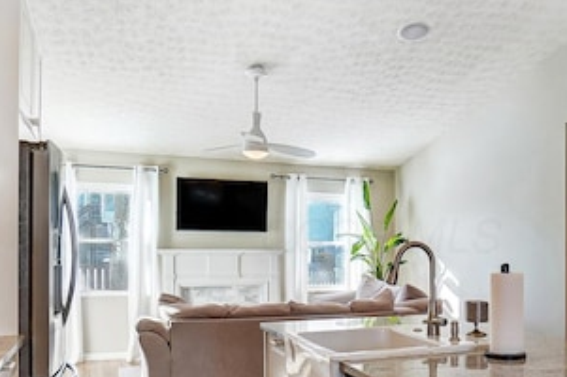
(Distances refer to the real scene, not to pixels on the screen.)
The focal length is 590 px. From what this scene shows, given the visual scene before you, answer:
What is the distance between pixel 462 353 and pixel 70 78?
4.25 metres

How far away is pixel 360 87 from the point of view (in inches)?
222

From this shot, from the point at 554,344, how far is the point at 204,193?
5.66m

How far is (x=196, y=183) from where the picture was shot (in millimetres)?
7371

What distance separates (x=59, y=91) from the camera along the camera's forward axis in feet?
18.0

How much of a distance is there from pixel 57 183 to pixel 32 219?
10.1 inches

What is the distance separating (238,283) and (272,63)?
10.6 ft

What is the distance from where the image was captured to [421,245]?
7.76 feet

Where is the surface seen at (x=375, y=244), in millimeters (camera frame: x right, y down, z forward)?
(1256, 750, 7795)

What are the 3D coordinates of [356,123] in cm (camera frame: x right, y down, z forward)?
(83, -70, 646)

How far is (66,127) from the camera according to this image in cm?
640

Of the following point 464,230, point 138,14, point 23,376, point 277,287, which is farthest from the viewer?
point 277,287

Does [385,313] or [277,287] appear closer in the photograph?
[385,313]

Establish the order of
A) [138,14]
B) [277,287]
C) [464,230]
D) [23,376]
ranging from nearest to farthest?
1. [23,376]
2. [138,14]
3. [464,230]
4. [277,287]

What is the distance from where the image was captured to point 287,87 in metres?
5.55

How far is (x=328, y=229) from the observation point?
7982mm

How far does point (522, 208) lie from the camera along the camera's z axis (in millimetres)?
5364

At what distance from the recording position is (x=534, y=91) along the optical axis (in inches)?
210

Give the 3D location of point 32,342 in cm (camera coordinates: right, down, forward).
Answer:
(-107, 68, 274)

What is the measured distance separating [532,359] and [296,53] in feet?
11.7

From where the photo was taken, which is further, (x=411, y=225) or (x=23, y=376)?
(x=411, y=225)

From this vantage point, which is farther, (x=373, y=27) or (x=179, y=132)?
(x=179, y=132)

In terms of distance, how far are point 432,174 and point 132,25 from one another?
4.05 meters
